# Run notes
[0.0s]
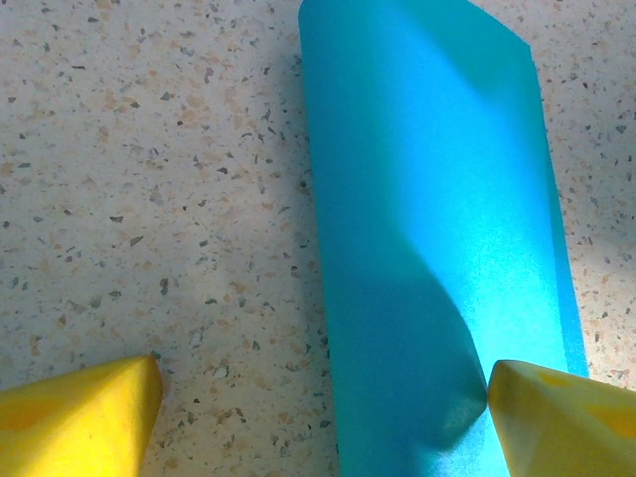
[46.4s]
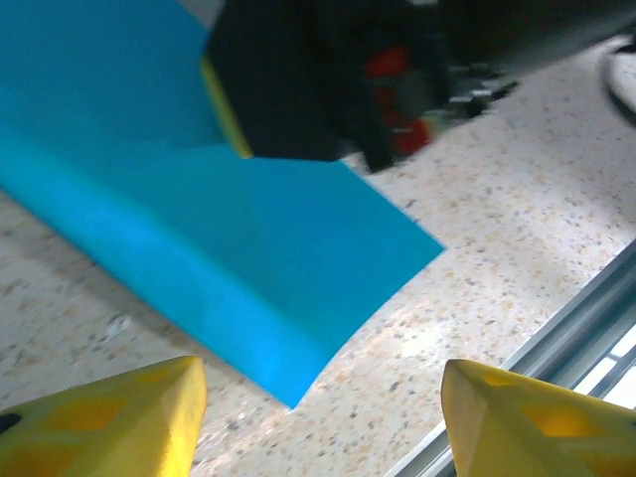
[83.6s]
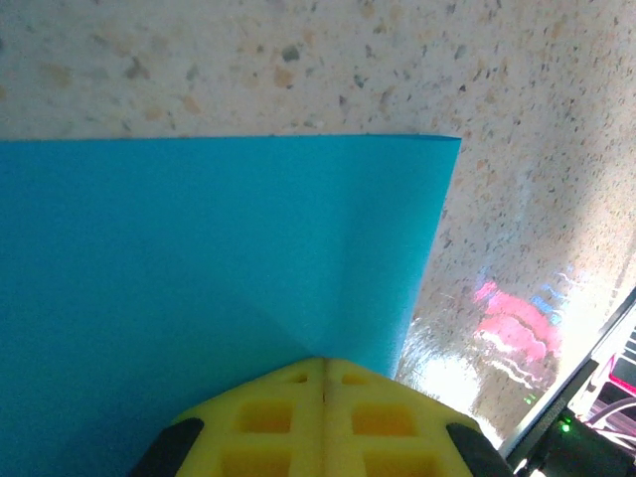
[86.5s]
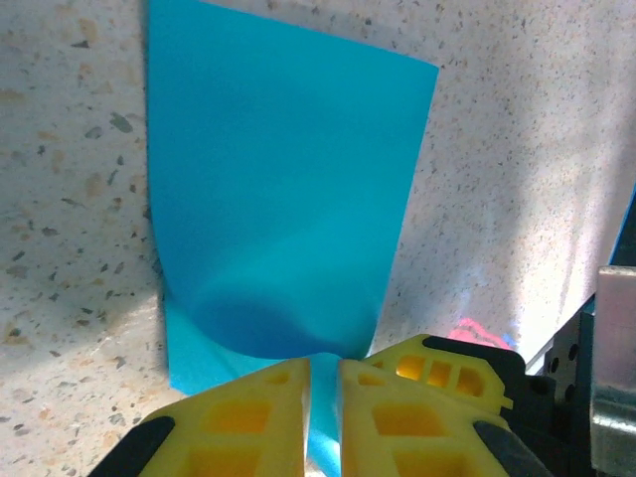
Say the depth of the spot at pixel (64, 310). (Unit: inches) 3.5 inches
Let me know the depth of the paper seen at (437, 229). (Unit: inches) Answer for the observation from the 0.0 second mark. 3.7 inches
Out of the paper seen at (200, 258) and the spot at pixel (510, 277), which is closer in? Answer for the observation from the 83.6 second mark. the paper seen at (200, 258)
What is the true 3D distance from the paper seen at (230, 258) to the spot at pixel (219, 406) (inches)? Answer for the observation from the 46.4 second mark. 2.3 inches
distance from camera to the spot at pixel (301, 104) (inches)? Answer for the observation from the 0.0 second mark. 4.6 inches
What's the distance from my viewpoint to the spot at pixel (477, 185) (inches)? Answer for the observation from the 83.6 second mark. 4.2 inches
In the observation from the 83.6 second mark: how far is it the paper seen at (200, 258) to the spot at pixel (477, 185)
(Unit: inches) 3.2 inches
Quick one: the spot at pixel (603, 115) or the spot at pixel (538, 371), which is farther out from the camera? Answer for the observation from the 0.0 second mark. the spot at pixel (603, 115)
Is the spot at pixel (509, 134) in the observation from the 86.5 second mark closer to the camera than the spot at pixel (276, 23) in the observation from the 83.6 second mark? nope
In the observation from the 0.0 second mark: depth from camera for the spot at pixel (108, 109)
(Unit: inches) 4.2 inches
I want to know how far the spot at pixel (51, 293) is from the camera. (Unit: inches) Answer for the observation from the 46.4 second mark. 5.3 inches
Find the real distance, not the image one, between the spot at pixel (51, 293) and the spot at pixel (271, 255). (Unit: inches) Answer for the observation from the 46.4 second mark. 3.2 inches
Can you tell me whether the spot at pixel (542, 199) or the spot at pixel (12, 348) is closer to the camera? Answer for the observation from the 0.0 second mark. the spot at pixel (12, 348)
